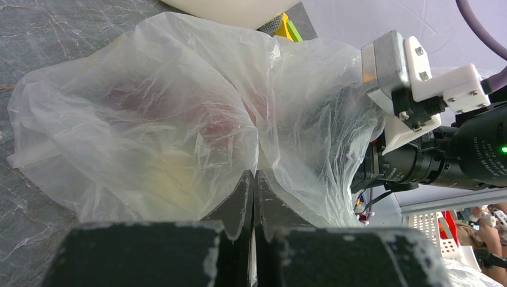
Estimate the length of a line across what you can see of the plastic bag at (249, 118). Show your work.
Physical span ≈ 24.8 cm
Endpoints: (9, 115), (382, 121)
Span in the image = sqrt((382 - 9)^2 + (121 - 115)^2) = 373 px
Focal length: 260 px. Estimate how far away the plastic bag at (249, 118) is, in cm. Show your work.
Distance from the camera = focal length * physical span / span in the image = 260 * 24.8 / 373 = 17.3 cm
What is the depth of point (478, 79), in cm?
12.5
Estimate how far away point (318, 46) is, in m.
0.204
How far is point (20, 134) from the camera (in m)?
0.162
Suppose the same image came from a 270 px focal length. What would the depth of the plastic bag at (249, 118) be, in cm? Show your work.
Distance from the camera = focal length * physical span / span in the image = 270 * 24.8 / 373 = 18.0 cm
